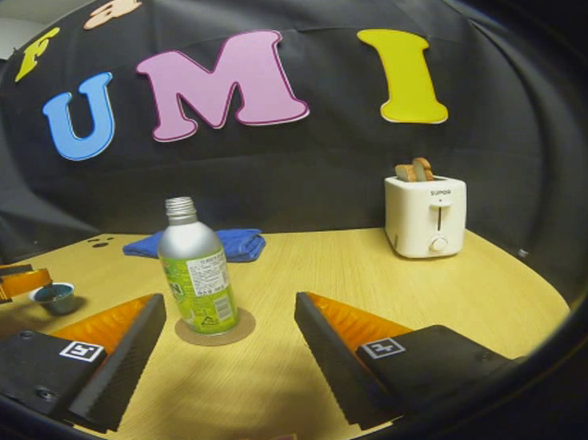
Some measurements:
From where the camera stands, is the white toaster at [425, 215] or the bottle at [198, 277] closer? bottle
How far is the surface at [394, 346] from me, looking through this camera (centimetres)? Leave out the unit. 8.3
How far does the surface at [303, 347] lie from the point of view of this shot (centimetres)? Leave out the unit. 23.4
